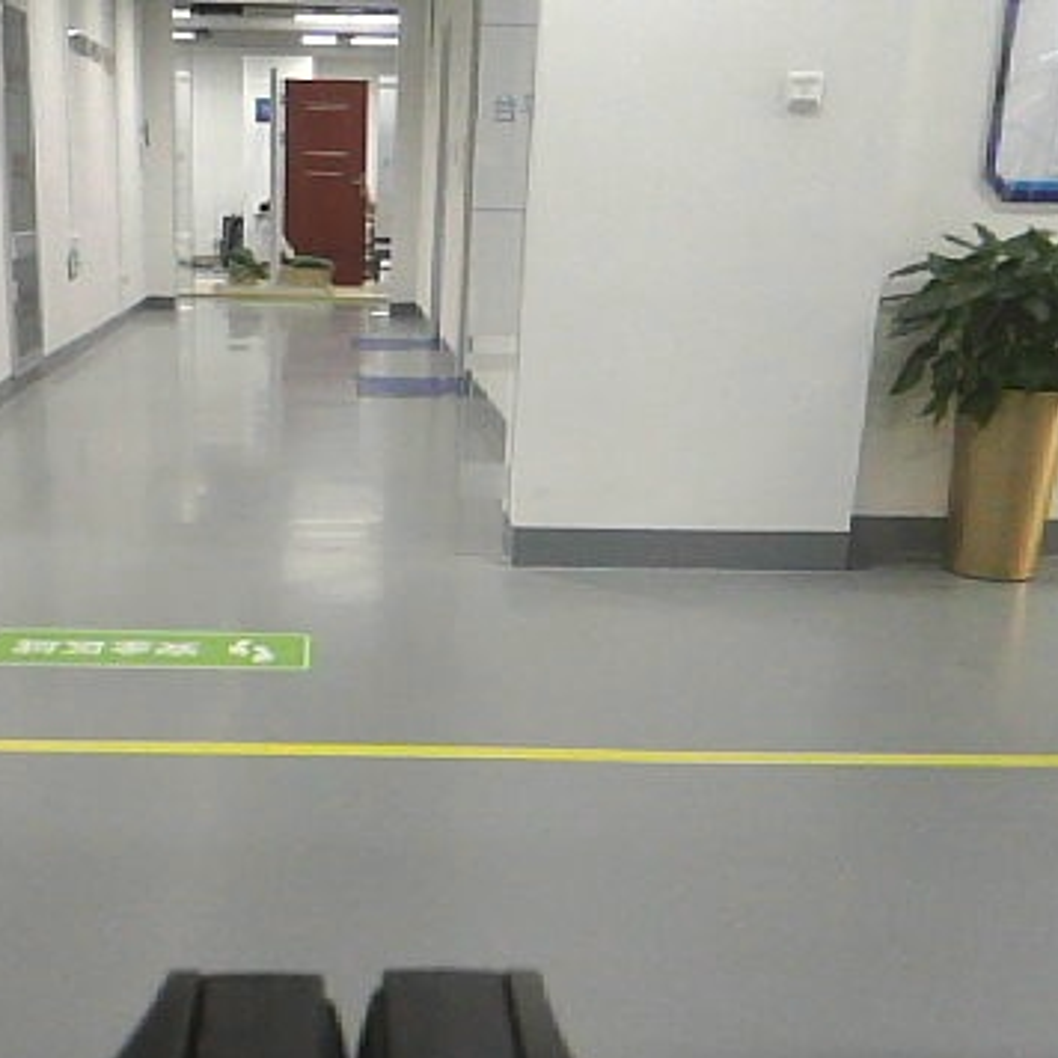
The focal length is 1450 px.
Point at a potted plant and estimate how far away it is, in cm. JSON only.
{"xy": [1023, 313], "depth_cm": 357.3}
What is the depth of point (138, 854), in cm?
221.0
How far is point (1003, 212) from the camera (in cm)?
389.7
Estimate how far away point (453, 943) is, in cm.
197.7
